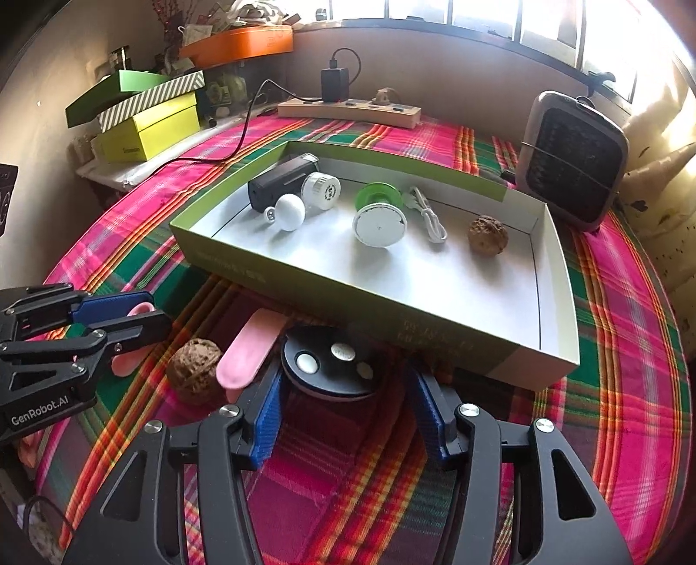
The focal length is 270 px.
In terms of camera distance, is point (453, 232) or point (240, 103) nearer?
point (453, 232)

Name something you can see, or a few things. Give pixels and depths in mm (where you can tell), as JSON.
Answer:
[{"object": "grey heater", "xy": [573, 160]}, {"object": "green-sided box", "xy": [391, 304], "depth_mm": 106}, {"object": "power strip", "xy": [348, 108], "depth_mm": 369}, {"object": "black round disc", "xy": [332, 367], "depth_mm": 105}, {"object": "brown walnut", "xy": [195, 371], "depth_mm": 98}]

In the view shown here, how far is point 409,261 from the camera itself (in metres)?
0.168

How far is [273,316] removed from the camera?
12.3 centimetres

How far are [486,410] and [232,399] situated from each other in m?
0.118

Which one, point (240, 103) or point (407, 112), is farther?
point (240, 103)

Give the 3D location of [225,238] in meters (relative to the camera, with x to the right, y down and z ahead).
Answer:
(-0.089, -0.040, 0.183)

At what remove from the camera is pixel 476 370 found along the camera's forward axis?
118mm

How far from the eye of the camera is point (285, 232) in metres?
0.186

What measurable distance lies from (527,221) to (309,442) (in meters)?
0.225

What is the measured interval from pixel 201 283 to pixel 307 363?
0.105 metres

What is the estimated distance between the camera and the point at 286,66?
484 millimetres

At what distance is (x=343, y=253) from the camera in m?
0.172

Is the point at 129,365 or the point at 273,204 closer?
the point at 129,365

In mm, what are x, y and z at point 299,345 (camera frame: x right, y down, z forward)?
(-19, 22, 109)

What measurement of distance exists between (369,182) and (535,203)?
0.147m

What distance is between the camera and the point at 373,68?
1.413 ft

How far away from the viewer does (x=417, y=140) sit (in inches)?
12.56
